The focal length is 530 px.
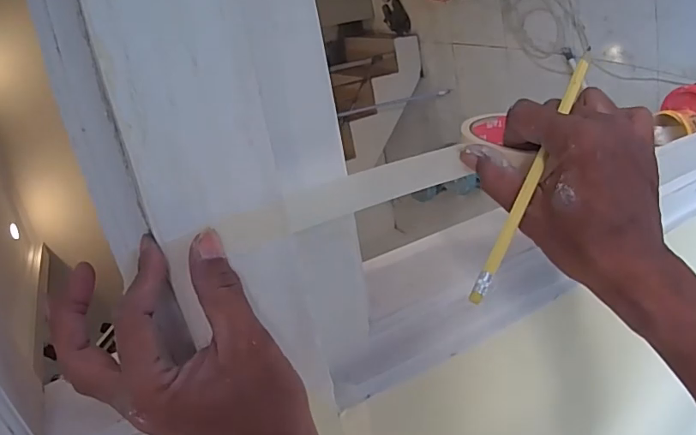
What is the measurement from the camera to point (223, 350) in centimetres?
24.5

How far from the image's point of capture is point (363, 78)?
3.524 metres

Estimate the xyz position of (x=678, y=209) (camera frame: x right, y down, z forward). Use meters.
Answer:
(0.393, -0.030, 0.543)

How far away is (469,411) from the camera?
43.2 centimetres

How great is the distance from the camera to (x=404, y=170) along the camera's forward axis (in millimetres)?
321

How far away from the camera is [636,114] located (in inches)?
11.94

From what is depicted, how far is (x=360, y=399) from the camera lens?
36.3 cm

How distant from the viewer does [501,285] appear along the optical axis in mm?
422

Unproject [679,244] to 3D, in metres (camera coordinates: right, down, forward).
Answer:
(0.392, 0.012, 0.538)

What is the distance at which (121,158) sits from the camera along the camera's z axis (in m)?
0.249

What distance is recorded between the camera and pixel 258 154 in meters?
0.276
